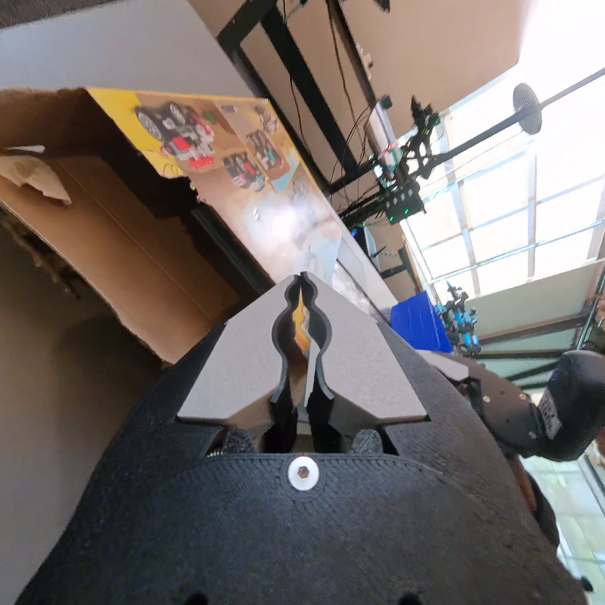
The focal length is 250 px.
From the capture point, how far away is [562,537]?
13.967 feet

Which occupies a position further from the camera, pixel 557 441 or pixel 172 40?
pixel 172 40

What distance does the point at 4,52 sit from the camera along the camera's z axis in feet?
0.430

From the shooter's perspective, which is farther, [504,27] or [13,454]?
[504,27]

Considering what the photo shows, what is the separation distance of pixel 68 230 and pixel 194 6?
100.67 inches

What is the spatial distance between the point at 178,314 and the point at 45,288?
0.060 meters

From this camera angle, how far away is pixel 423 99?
2.066 metres

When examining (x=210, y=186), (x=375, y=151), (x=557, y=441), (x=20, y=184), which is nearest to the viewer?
(x=20, y=184)

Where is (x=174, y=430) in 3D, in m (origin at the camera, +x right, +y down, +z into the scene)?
(-0.031, 0.031, 0.062)

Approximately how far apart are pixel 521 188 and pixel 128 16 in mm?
3737

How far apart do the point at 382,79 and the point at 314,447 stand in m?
2.610

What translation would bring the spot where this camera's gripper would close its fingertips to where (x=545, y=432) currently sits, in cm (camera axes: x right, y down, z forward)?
(22.1, 13.5, 7.9)

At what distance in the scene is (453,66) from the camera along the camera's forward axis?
1908 mm

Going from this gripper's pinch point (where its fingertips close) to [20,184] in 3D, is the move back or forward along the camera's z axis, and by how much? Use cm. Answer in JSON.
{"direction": "back", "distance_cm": 4.1}

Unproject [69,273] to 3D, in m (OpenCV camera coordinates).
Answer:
(-0.111, -0.014, 0.121)

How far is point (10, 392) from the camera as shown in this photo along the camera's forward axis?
96 millimetres

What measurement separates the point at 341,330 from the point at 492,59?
9.498ft

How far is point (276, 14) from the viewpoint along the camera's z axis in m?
1.448

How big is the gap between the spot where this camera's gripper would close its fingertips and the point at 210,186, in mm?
81

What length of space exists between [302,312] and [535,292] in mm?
5429

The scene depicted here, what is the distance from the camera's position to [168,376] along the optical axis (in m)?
0.075

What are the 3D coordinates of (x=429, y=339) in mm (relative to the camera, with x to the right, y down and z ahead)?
(247, 72, 496)

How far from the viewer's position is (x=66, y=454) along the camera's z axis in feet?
0.334

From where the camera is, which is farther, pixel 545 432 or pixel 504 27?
pixel 504 27

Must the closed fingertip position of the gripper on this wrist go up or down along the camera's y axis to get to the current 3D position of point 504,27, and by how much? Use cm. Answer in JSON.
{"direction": "up", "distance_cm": 188.2}

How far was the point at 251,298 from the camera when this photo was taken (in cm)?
22.3

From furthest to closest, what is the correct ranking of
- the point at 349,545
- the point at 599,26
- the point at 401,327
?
the point at 599,26 → the point at 401,327 → the point at 349,545
